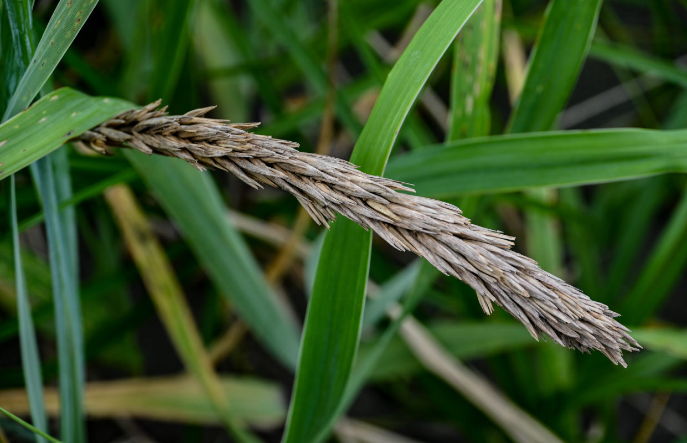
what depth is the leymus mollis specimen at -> Its depth is about 16.2 centimetres.
